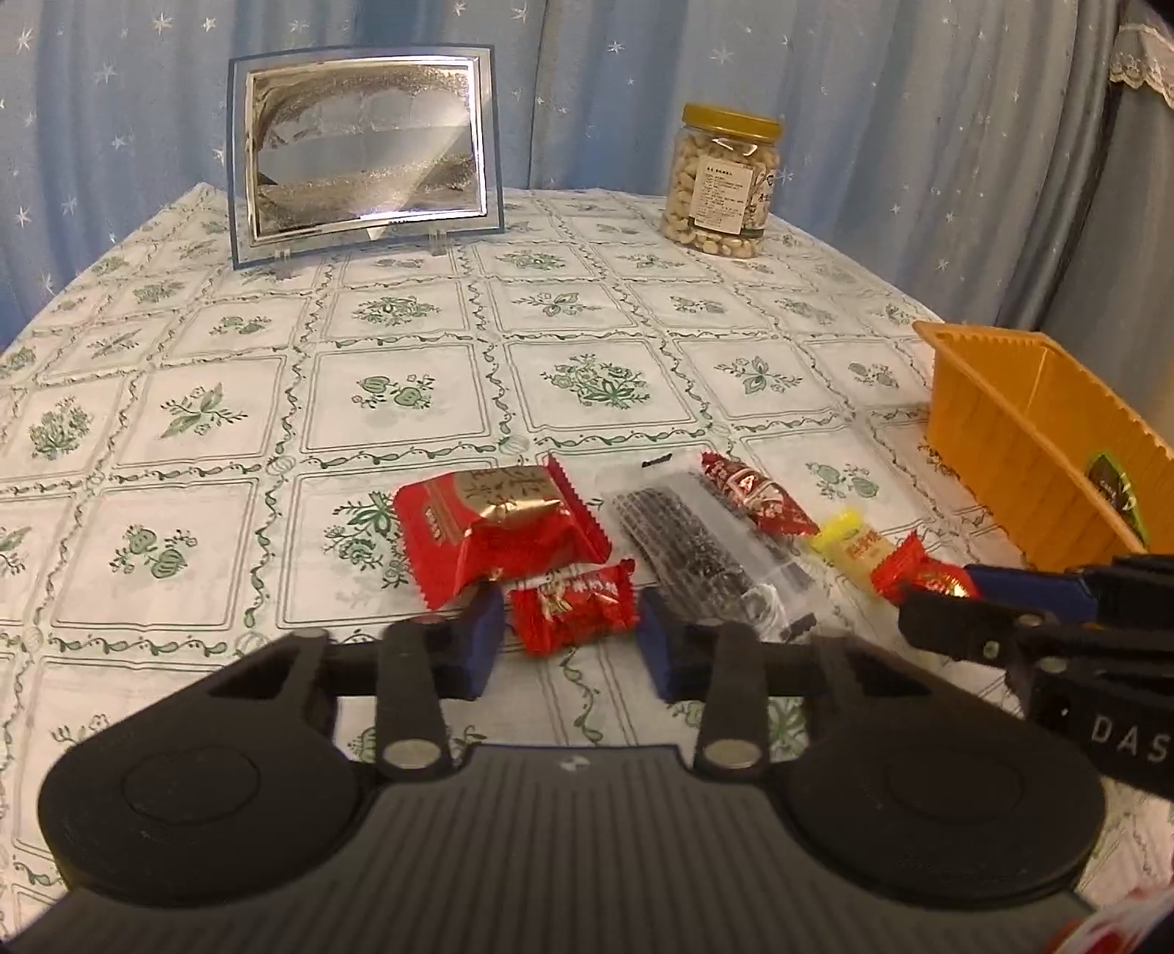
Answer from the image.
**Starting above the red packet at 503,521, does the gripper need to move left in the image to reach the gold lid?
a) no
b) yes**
a)

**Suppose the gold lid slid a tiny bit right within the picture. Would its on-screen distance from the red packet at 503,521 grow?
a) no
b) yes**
b)

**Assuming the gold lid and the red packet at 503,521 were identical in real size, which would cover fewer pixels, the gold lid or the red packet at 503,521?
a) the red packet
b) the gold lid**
b)

